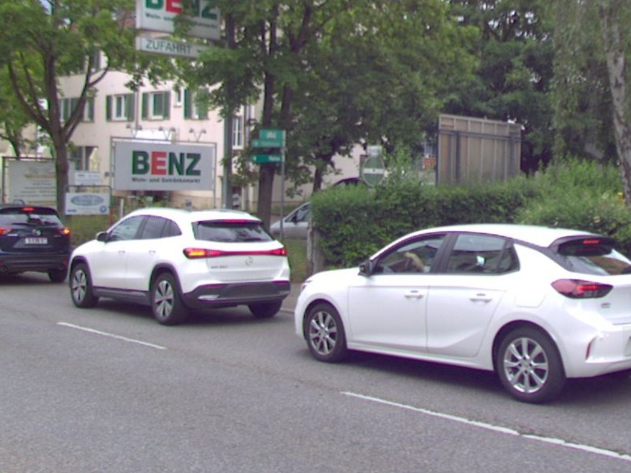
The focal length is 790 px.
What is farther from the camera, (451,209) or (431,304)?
(451,209)

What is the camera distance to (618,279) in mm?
6303

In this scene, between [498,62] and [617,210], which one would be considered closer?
[617,210]

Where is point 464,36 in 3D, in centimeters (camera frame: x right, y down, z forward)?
(382, -498, 1980)

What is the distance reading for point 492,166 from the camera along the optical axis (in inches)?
847

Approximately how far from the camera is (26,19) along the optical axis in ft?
73.3

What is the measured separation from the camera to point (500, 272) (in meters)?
6.85

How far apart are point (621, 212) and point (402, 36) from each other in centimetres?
1253

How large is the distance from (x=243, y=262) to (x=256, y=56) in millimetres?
8299

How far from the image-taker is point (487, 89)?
2342 centimetres

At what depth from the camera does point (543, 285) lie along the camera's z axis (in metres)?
6.33

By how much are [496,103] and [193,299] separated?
14630 millimetres

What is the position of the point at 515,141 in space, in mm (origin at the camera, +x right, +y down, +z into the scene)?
(5780, -2641, 22333)

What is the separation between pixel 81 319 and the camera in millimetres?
11906

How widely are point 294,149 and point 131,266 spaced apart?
24.4 ft

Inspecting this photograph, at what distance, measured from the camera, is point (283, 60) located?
1796 cm

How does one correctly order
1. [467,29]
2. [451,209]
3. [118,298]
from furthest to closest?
[467,29], [451,209], [118,298]

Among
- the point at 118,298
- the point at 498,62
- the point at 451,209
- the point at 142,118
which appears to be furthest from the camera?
the point at 142,118

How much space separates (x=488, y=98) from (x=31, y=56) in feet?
46.0

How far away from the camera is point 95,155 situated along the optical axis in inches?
1637

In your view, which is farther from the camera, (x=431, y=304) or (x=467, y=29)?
(x=467, y=29)

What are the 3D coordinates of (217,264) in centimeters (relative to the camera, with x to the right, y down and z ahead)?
(-130, 36, 1097)

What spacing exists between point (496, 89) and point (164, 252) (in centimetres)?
1747
